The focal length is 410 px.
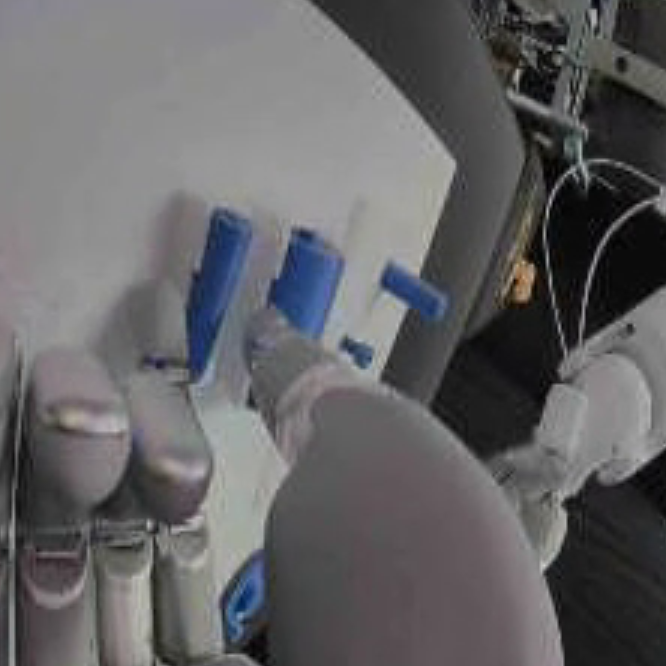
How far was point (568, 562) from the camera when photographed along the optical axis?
151.9 cm

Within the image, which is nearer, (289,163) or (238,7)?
(238,7)

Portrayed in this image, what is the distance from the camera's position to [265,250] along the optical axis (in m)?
0.165

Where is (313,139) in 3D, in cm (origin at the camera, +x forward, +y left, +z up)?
(16.6, 0.6, 6.5)

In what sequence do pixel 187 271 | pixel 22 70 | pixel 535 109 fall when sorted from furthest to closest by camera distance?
1. pixel 535 109
2. pixel 187 271
3. pixel 22 70

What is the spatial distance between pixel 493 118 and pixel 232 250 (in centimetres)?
36.8

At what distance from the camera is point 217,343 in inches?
6.30

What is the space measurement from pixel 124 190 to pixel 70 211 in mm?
17

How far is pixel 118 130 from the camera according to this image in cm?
9.3

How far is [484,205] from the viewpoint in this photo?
496 mm

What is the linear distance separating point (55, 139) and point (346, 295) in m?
0.180

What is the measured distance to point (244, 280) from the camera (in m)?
0.160

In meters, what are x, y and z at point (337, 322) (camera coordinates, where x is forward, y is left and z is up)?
(0.244, -0.003, 0.005)

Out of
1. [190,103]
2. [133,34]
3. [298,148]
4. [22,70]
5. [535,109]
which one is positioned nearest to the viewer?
[22,70]

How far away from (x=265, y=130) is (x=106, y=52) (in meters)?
0.065

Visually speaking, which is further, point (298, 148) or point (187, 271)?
point (298, 148)

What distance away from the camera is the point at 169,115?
10.5 centimetres

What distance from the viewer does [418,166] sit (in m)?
0.271

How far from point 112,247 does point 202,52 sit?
5.4 cm

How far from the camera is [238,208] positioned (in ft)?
0.470

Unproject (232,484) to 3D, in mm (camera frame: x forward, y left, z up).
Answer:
(218, 56, -69)

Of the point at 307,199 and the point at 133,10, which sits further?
the point at 307,199

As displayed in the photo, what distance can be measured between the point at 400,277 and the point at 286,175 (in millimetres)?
121
